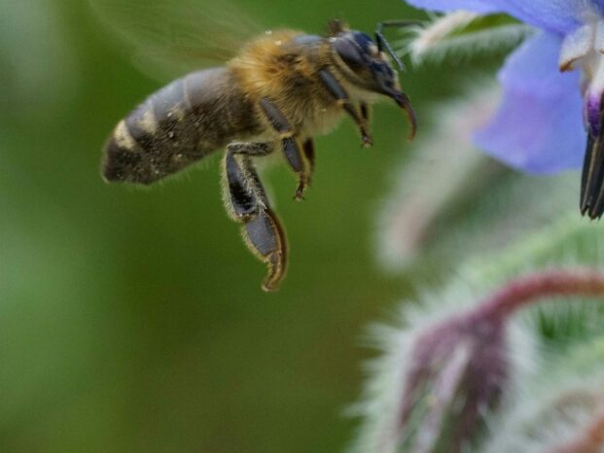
Which of these is closer to the viewer: the bee in flight located at <254, 114> or pixel <538, 199>? Answer in a sentence.
Of the bee in flight located at <254, 114> and pixel <538, 199>, the one in front from the camera's view is the bee in flight located at <254, 114>.

What distance is pixel <197, 72> from the camera at? Answer in a sentence.
The depth of pixel <197, 72> is 10.4 cm.

Estimate the distance between the camera and pixel <241, 74>. Answer in a sentence.
Seen from the camera, pixel <241, 74> lies at a depth of 10.3 cm.

So how far is pixel <241, 74> from the bee in flight located at <254, 114>? Answer in a sentence.
The distance from pixel <241, 74> to the bee in flight located at <254, 114> is 0.2 cm.

How far from the camera would you say pixel <205, 97> is? Answer in a sentence.
Relative to the camera, pixel <205, 97> sits at a depth of 10.3 cm.

